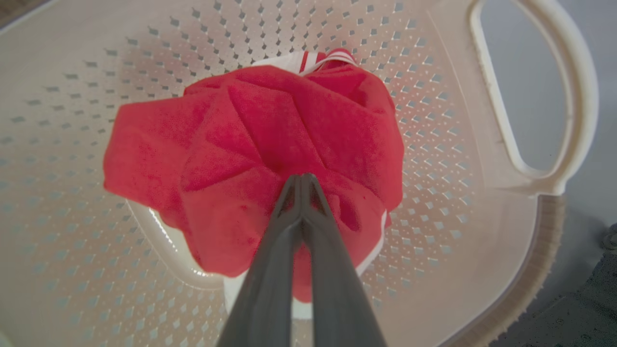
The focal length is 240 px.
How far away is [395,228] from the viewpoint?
0.766 ft

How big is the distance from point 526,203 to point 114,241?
0.288m

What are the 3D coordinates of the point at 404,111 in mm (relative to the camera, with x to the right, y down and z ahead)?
(95, -54, 230)

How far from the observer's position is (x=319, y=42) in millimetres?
209

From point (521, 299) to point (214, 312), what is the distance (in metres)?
0.224

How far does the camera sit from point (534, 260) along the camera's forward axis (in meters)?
0.136

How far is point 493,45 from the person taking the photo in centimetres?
26.2

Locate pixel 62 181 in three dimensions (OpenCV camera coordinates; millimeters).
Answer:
(-158, 10, 149)

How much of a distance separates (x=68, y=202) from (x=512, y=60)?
44.1 cm

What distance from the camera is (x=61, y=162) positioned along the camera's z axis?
0.490 feet

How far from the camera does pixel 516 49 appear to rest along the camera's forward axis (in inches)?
10.51

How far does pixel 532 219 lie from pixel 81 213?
0.967 feet

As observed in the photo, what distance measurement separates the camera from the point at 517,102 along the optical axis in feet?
0.916

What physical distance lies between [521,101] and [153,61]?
38.5 centimetres

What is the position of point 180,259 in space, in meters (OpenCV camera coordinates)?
(-0.122, 0.089, 0.229)

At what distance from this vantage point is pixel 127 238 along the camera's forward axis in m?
0.189

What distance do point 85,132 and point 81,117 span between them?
0.013 meters

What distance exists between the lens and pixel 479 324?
0.132 meters
